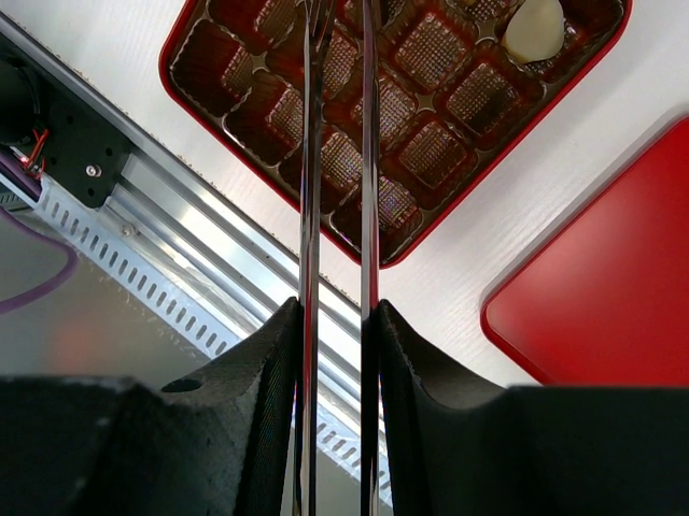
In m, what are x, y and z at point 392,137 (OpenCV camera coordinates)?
(0.029, -0.076, 0.265)

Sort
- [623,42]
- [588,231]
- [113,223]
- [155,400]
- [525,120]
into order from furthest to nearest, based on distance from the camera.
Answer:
[113,223], [588,231], [623,42], [525,120], [155,400]

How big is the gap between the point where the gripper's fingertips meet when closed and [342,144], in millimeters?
135

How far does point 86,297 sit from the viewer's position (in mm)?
386

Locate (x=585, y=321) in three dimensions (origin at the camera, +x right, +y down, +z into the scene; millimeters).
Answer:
(158, 43, 276)

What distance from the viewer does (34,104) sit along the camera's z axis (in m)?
0.31

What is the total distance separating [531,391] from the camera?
3.4cm

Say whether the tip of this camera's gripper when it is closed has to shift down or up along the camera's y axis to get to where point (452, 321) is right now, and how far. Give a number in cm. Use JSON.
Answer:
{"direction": "down", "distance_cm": 2.8}

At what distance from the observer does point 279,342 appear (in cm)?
10.4

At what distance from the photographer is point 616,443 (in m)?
0.03

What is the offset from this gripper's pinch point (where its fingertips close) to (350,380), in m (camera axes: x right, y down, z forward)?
(0.006, 0.081, 0.190)

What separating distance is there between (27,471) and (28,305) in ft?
1.56

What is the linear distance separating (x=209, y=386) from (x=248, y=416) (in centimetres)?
1.8

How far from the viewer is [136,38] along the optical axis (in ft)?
0.98

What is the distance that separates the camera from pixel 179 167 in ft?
1.06

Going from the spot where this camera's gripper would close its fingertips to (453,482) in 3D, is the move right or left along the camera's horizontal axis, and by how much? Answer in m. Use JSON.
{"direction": "right", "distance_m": 0.016}

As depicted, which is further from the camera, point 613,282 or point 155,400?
point 613,282

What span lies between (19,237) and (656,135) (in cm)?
50.2

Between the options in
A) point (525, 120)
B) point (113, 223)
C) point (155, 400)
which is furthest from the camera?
point (113, 223)

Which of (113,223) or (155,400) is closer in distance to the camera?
(155,400)

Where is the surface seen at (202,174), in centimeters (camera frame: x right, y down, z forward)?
(-10.9, -6.3, 31.9)

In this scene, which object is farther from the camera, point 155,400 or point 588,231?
point 588,231

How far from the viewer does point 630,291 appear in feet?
0.86

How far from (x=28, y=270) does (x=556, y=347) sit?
46.0cm

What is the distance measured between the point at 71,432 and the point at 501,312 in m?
0.29

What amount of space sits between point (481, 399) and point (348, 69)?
0.23m

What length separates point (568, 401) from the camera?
3.3 cm
